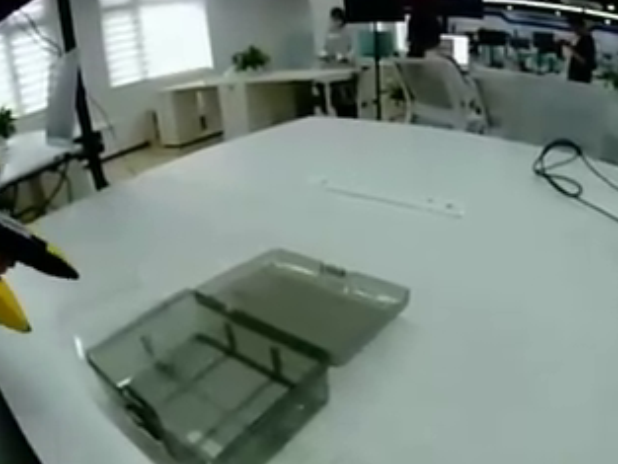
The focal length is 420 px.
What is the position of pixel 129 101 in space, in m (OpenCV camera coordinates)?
(-2.186, -1.681, 4.685)

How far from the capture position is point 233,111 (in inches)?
156.16

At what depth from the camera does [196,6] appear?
16.521ft

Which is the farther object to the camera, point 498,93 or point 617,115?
point 498,93

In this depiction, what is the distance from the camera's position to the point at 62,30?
0.88 m

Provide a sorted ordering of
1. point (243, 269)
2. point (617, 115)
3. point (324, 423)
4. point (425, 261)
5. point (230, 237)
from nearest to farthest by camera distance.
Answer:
point (324, 423)
point (243, 269)
point (425, 261)
point (230, 237)
point (617, 115)

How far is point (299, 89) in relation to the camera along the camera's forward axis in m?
4.30

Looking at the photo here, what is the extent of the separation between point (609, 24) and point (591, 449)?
6.27 m

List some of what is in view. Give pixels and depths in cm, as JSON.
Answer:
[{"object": "box", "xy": [210, 372], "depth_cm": 32.9}]

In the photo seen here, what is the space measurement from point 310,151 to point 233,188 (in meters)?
0.28

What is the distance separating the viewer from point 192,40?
5.12m

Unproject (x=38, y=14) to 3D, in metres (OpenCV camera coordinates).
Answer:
(-3.029, -2.653, 3.599)

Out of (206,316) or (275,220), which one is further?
(275,220)

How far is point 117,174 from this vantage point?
3.98 metres

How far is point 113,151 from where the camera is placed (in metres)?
4.69

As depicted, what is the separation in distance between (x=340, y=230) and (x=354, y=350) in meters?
0.28

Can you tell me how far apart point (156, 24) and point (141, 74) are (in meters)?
0.72

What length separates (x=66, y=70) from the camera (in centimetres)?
85.2
